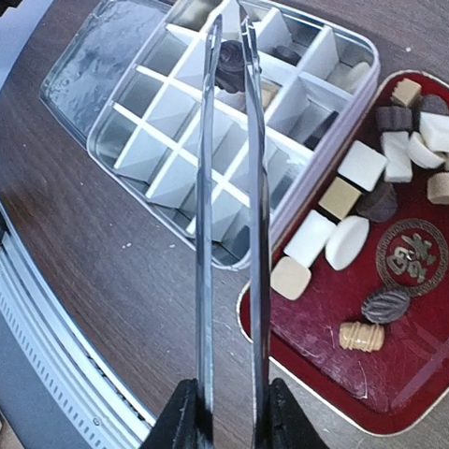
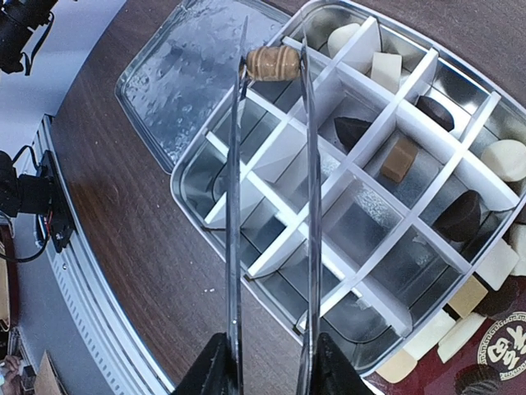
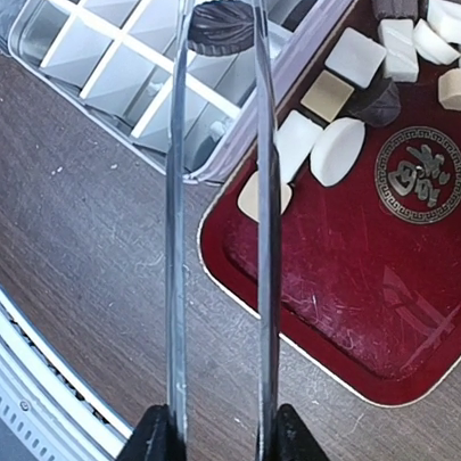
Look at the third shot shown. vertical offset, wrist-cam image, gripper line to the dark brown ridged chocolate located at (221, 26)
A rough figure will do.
up by 99 millimetres
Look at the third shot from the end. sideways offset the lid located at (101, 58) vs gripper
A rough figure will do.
left by 160 millimetres
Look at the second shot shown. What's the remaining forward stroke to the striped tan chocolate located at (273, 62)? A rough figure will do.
about 98 millimetres
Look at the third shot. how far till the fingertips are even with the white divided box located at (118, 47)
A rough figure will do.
about 157 millimetres
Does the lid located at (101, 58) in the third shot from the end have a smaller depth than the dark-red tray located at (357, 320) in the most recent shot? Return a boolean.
false
